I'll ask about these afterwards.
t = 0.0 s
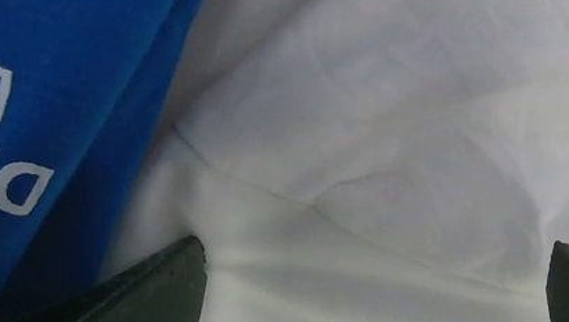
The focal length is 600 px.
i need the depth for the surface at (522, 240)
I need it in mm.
Looks like 159 mm.

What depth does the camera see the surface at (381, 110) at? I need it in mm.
Around 150 mm.

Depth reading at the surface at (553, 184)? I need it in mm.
Approximately 155 mm.

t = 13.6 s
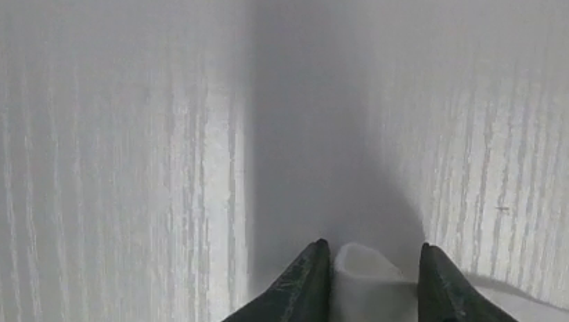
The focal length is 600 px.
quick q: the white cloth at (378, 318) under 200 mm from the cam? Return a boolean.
true

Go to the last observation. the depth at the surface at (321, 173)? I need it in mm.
It's roughly 143 mm from the lens.

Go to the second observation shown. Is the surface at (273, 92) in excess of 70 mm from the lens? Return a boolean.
true

